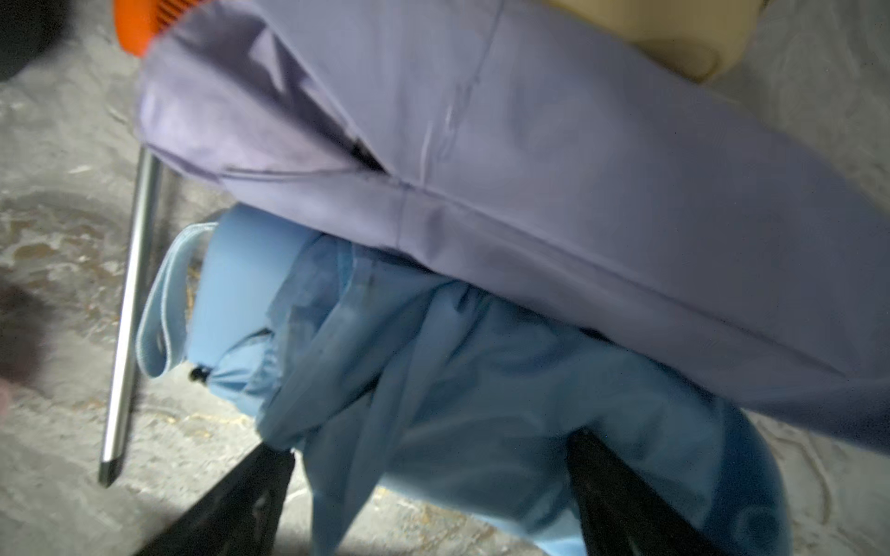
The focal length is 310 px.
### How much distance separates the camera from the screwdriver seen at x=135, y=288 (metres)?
0.11 metres

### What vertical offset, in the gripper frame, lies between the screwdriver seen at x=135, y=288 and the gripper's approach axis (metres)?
up 0.04 metres

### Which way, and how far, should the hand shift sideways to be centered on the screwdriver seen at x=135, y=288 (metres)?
left 0.10 metres

